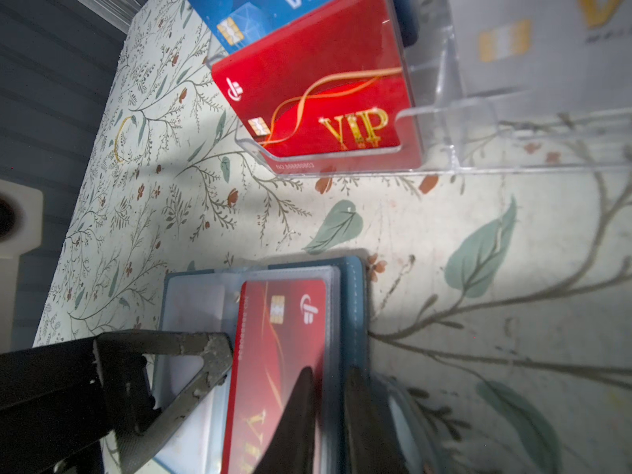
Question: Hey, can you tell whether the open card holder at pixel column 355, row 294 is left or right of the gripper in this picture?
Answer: Right.

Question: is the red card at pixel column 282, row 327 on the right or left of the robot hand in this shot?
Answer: Left.

